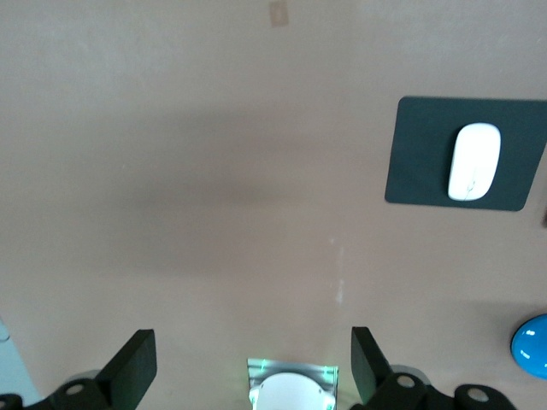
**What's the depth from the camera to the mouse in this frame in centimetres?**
~47.1 centimetres

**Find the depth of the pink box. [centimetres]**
no pink box visible

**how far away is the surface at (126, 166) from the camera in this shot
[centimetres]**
~56.1 centimetres

